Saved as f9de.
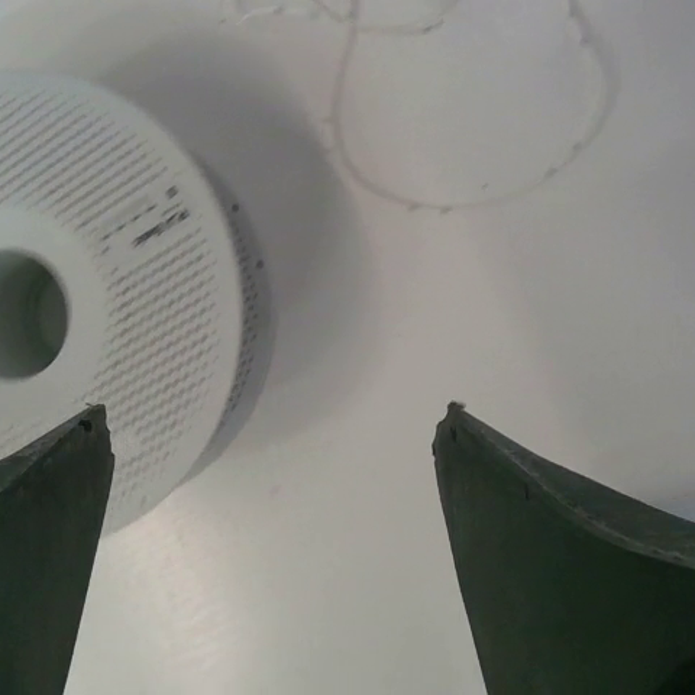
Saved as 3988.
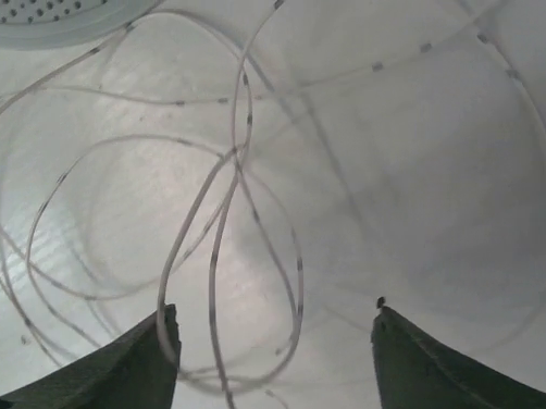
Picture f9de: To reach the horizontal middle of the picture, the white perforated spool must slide right.
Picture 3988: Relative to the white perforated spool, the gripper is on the right.
